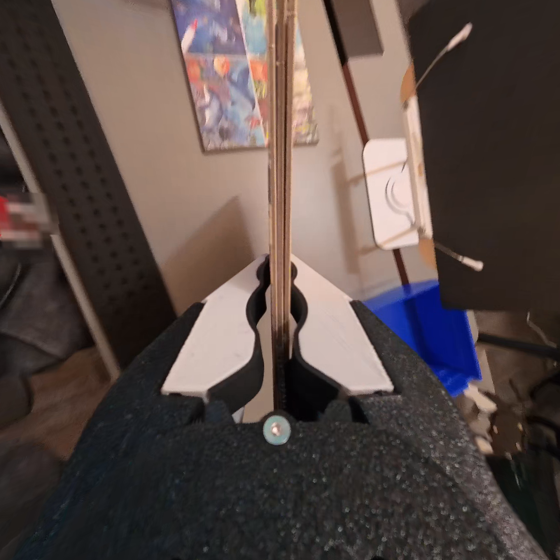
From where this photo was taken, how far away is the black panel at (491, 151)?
29.8 centimeters
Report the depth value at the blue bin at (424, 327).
52.9 centimeters
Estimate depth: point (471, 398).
52.2 centimeters
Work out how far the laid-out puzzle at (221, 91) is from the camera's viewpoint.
41.4 centimeters
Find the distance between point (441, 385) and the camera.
6.5 centimeters
